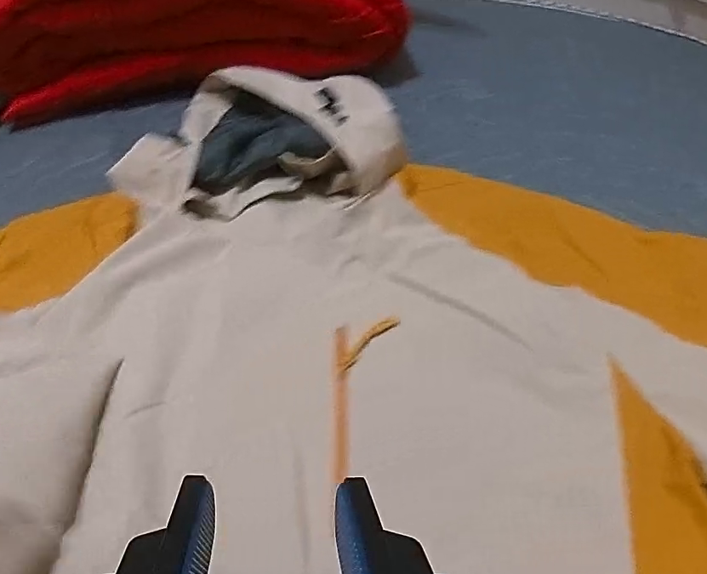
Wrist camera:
Looking at this photo, would you say the jacket @ (268, 372) is nearer to the camera than the bed @ (652, 116)?
(a) Yes
(b) No
(a) Yes
What's the distance to the spot at (650, 332) from the camera position?
(a) 33.1cm
(b) 59.0cm
(a) 33.1cm
does the camera sit more than 10cm from the spot at (456, 537)
(a) No
(b) Yes
(b) Yes
How far does the camera sit from the spot at (19, 140)?
(a) 18.2cm
(b) 61.3cm
(c) 9.9cm
(d) 33.4cm
(b) 61.3cm
What's the camera's distance to the spot at (593, 60)?
(a) 72.5cm
(b) 44.5cm
(a) 72.5cm
What is the distance between the camera and the spot at (58, 544)?
(a) 42.8cm
(b) 22.7cm
(b) 22.7cm
Tell me how far into the scene the spot at (408, 478) sits, measured from the camera.
(a) 12.7cm
(b) 6.1cm
(c) 26.5cm
(c) 26.5cm
Estimate the distance from the camera to the spot at (658, 232).
(a) 40.8cm
(b) 71.7cm
(a) 40.8cm
